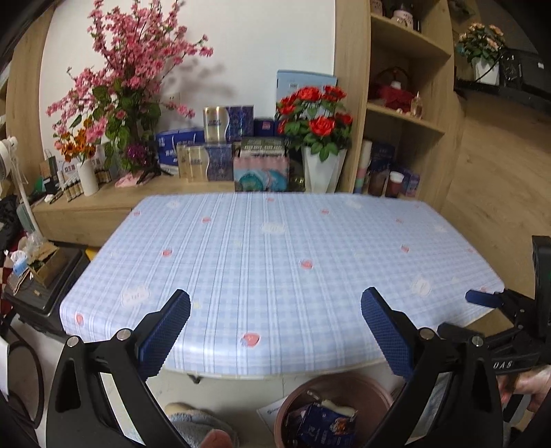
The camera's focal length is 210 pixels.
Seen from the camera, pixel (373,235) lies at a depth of 0.55 metres.
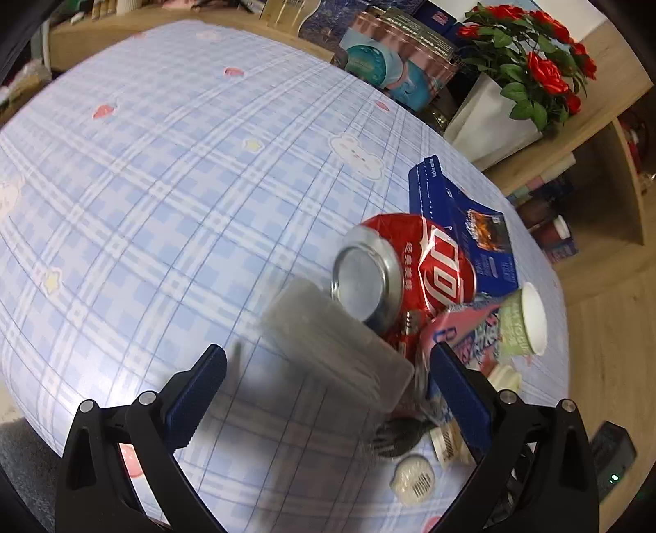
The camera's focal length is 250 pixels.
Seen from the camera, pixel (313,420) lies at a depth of 0.14 metres.
